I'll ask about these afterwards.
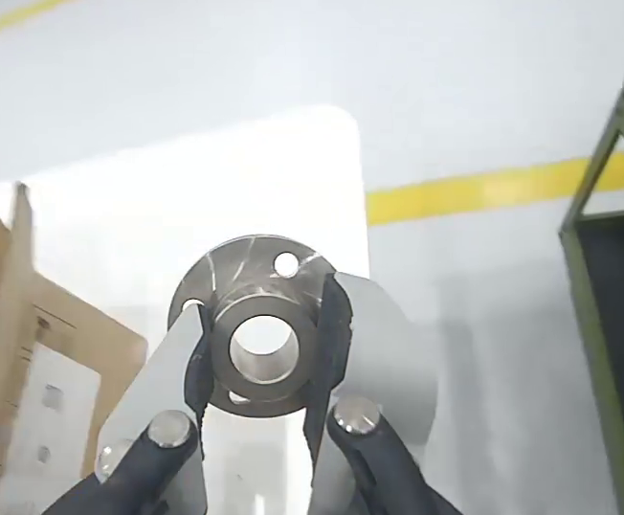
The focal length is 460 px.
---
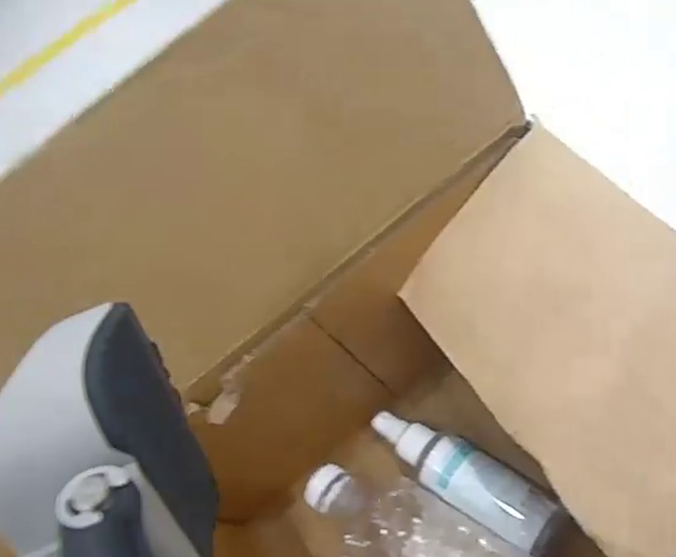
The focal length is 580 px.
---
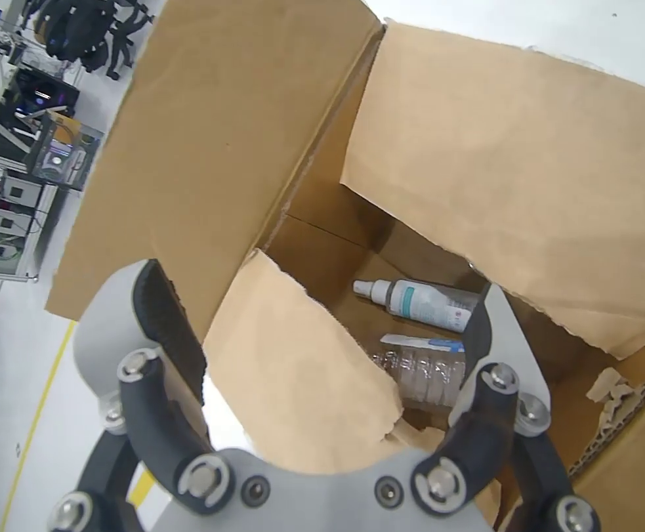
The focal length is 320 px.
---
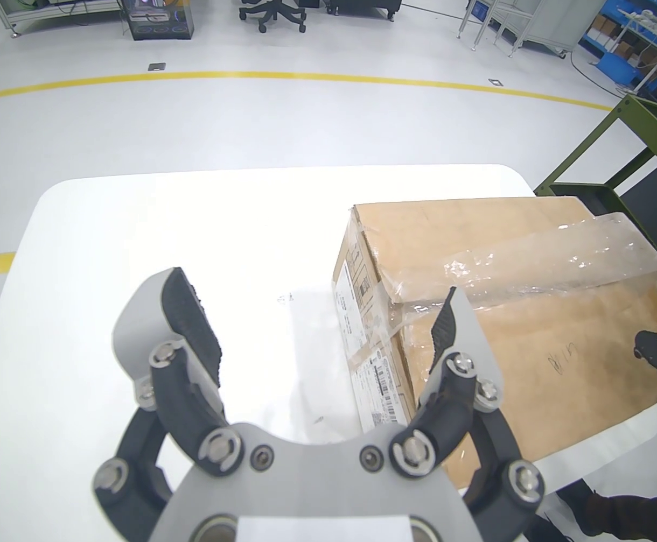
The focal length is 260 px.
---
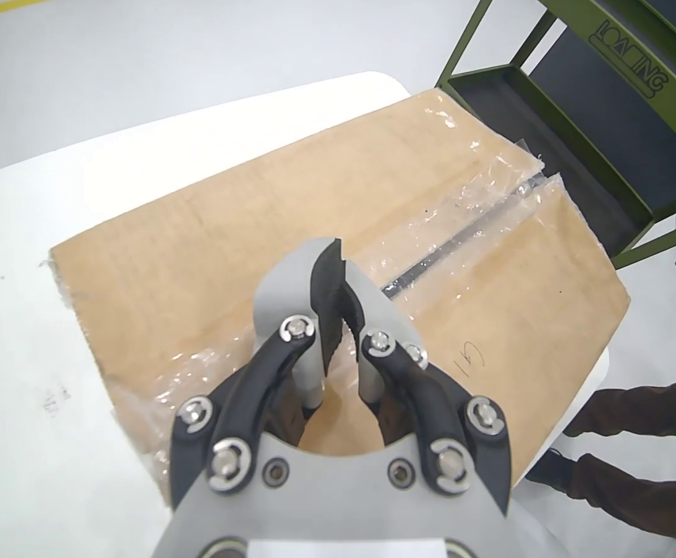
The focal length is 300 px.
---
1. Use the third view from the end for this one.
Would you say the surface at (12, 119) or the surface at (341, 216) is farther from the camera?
The surface at (12, 119).
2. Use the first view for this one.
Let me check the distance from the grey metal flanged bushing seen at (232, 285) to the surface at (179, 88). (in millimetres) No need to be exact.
1647 mm.
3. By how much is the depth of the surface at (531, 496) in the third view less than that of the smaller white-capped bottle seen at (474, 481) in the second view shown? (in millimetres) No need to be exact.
261 mm.
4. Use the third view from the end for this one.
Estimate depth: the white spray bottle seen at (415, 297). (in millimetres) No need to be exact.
301 mm.
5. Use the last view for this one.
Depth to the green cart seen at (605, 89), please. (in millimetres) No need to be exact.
889 mm.
